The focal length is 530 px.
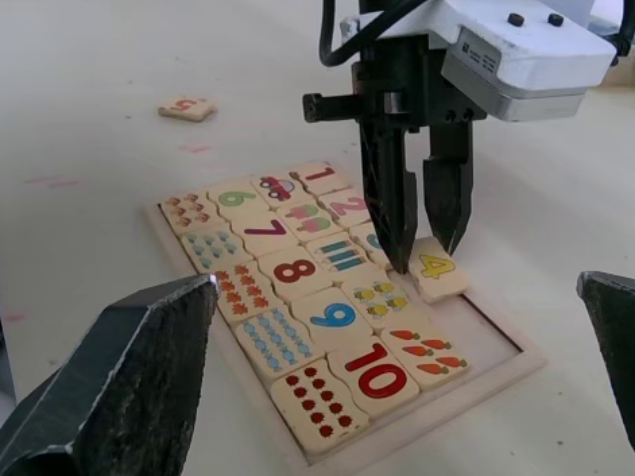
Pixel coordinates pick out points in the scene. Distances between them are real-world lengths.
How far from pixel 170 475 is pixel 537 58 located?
15.6 centimetres

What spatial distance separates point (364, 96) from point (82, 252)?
0.168 m

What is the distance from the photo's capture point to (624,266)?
290mm

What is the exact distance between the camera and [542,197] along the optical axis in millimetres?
343

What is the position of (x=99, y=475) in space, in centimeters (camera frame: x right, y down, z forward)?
(-2.4, 2.7, 5.9)

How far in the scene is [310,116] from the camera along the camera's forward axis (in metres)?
0.241

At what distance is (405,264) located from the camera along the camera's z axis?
0.262 m

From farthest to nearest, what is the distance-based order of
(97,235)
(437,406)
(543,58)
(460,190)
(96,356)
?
(97,235), (460,190), (437,406), (543,58), (96,356)

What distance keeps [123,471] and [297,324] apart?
18.1 cm

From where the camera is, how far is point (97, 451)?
0.059 m

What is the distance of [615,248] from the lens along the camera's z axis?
0.302 m

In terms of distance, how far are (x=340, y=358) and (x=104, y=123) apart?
10.81 inches

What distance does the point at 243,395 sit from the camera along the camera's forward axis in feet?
0.710

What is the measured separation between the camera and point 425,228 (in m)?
0.309

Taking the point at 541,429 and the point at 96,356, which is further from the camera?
the point at 541,429

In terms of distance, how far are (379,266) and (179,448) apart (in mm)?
202

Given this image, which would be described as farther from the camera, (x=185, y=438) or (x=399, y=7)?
(x=399, y=7)

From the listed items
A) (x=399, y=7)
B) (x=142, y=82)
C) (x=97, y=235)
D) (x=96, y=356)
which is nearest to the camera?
(x=96, y=356)

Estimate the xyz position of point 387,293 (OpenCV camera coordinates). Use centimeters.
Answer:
(3.5, 2.8, 26.2)

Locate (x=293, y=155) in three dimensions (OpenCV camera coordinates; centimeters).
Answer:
(-1.6, -5.7, 37.3)

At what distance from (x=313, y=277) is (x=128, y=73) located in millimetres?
306

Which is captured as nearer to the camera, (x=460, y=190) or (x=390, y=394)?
(x=390, y=394)

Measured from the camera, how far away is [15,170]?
1.133ft
